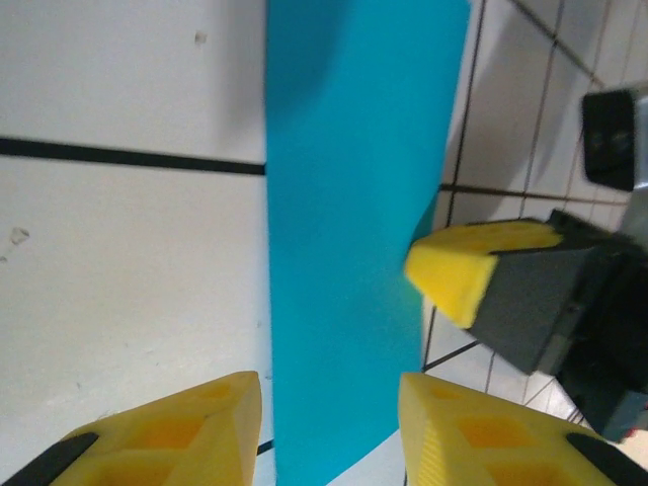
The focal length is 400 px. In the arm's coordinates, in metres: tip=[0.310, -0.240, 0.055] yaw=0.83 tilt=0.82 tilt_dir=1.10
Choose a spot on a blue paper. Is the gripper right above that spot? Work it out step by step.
Blue paper: pixel (360, 81)
Going straight down, the gripper lands at: (224, 329)
Gap right in the picture ≈ 0.059 m
Gap up in the picture ≈ 0.077 m
Picture right, in the arm's axes = (cos(yaw), sin(yaw)) = (cos(0.83), sin(0.83)) = (0.675, 0.738)
Picture up, in the arm's axes = (-sin(yaw), cos(yaw)) = (-0.738, 0.675)
Move = gap right × picture right + gap up × picture up = 0.059 × (0.675, 0.738) + 0.077 × (-0.738, 0.675) = (-0.017, 0.096) m
Goal = tip + move = (0.310, -0.240) + (-0.017, 0.096) = (0.293, -0.144) m
Length of the move = √((-0.017)² + 0.096²) = 0.097 m
Lined up (within 0.02 m)? 0.097 ≥ 0.02, so no
